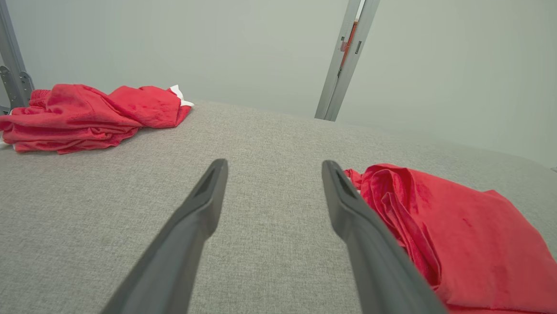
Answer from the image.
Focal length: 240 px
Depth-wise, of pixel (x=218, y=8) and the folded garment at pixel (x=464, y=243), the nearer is the folded garment at pixel (x=464, y=243).
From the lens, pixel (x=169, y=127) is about 331 mm away.
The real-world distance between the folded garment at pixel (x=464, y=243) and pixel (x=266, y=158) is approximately 220 mm.
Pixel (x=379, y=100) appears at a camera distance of 764 mm.
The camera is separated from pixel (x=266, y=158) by 312 mm.
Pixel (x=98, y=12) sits 599 mm from the camera.
